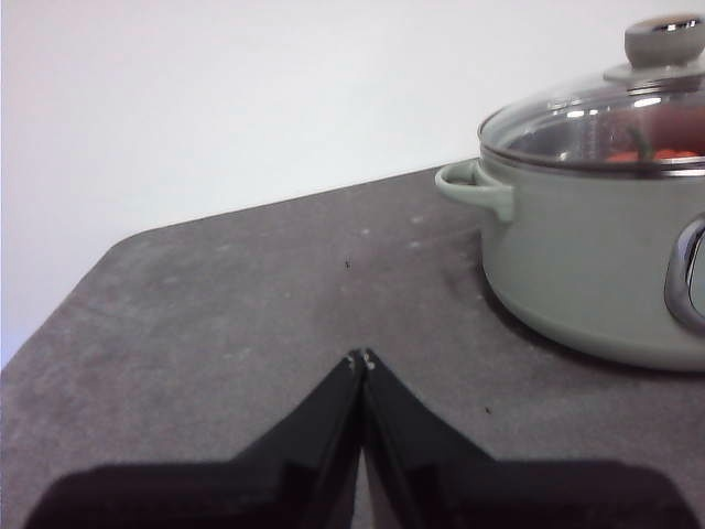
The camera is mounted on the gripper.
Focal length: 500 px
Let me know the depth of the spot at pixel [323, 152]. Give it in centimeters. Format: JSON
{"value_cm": 78.3}
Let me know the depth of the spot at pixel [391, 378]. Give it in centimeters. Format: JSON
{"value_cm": 11.2}
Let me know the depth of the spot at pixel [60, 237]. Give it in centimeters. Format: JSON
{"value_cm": 78.3}
